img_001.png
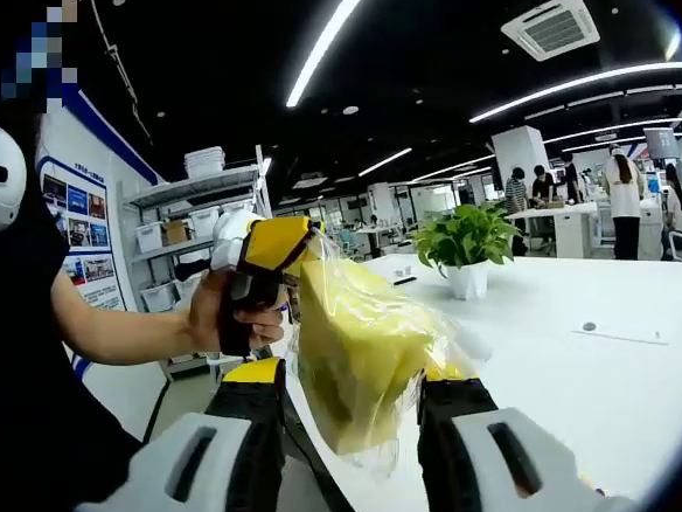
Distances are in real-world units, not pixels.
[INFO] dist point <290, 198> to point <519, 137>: 5.58 metres
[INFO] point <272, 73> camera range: 2.02 metres
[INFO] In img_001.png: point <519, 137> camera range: 3.91 metres
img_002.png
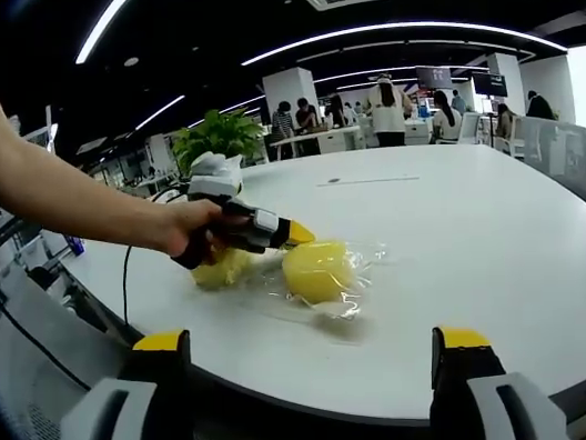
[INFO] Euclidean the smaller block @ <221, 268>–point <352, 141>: 3.38 metres
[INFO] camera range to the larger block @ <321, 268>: 0.25 metres
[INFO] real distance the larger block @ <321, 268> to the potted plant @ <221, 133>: 0.73 metres
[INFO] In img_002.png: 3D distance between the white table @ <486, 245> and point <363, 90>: 6.79 metres
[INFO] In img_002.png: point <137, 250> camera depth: 0.58 metres
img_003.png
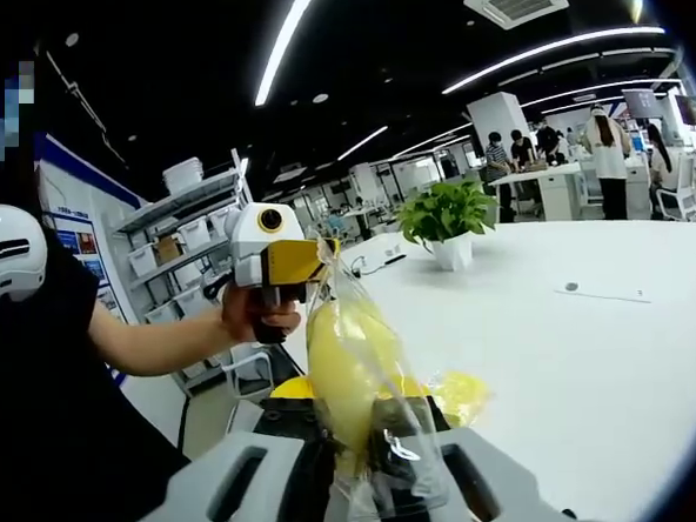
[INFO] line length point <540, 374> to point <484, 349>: 0.14 metres
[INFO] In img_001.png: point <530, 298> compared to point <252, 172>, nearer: point <530, 298>
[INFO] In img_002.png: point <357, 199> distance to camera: 0.51 metres
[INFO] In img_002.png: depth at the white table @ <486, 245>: 0.24 metres
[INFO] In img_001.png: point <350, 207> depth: 5.94 metres
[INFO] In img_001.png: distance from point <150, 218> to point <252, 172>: 1.57 metres
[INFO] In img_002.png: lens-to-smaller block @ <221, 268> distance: 0.32 metres
